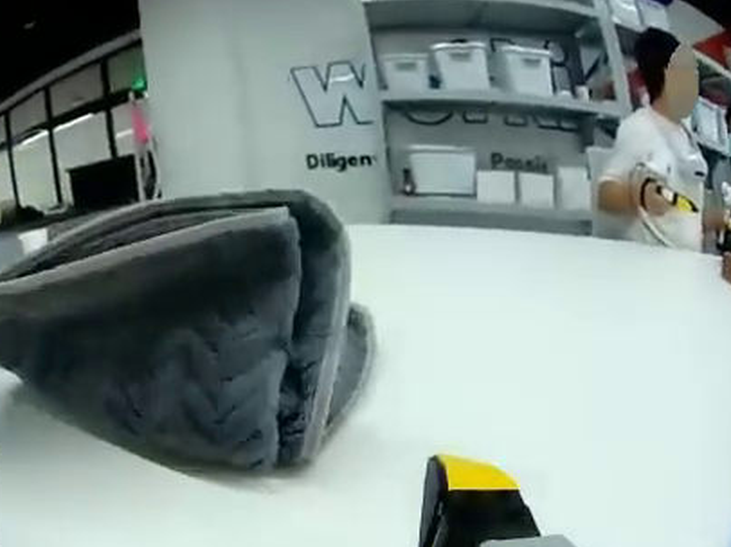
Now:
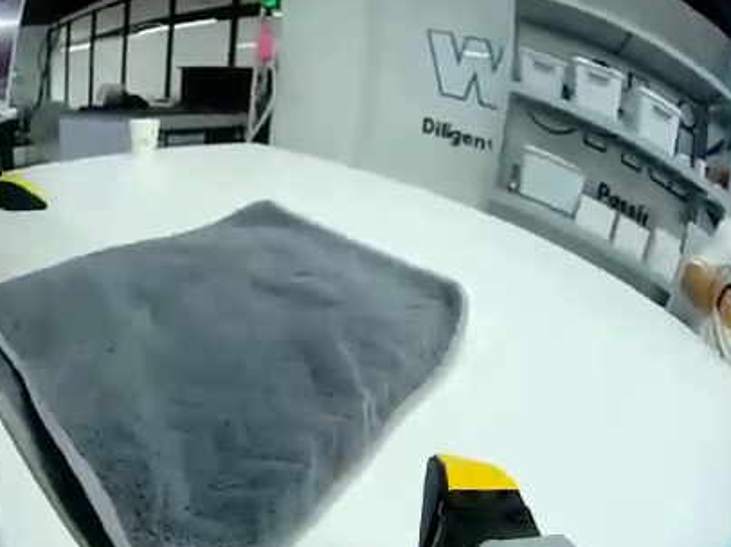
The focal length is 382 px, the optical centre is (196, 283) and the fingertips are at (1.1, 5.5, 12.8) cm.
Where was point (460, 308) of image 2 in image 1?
[364, 329]
